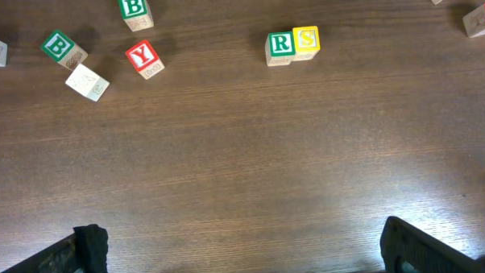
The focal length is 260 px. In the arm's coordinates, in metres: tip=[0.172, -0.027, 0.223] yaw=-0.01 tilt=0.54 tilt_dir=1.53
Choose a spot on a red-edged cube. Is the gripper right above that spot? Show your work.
Red-edged cube: at (142, 55)
Spot straight below the gripper: (232, 187)
Offset right in the picture ≈ -0.109 m
Offset up in the picture ≈ 0.156 m
Picture right, in the arm's axes = (cos(yaw), sin(yaw)) = (cos(-0.01), sin(-0.01)) = (1.000, -0.010)
Picture up, in the arm's axes = (-sin(yaw), cos(yaw)) = (0.010, 1.000)
Move = offset right × picture right + offset up × picture up = -0.109 × (1.000, -0.010) + 0.156 × (0.010, 1.000) = (-0.107, 0.157) m
Target = tip + move = (0.172, -0.027) + (-0.107, 0.157) = (0.065, 0.130) m
Distance to move = √((-0.107)² + 0.157²) = 0.190 m
Lined up (within 0.02 m)? 0.190 ≥ 0.02, so no
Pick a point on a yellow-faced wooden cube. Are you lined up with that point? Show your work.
Yellow-faced wooden cube: at (306, 39)
Spot straight below the gripper: (232, 187)
Offset right in the picture ≈ 0.086 m
Offset up in the picture ≈ 0.179 m
Picture right, in the arm's axes = (cos(yaw), sin(yaw)) = (cos(-0.01), sin(-0.01)) = (1.000, -0.010)
Picture up, in the arm's axes = (-sin(yaw), cos(yaw)) = (0.010, 1.000)
Move = offset right × picture right + offset up × picture up = 0.086 × (1.000, -0.010) + 0.179 × (0.010, 1.000) = (0.088, 0.178) m
Target = tip + move = (0.172, -0.027) + (0.088, 0.178) = (0.260, 0.151) m
Distance to move = √(0.088² + 0.178²) = 0.199 m
Lined up (within 0.02 m)? 0.199 ≥ 0.02, so no
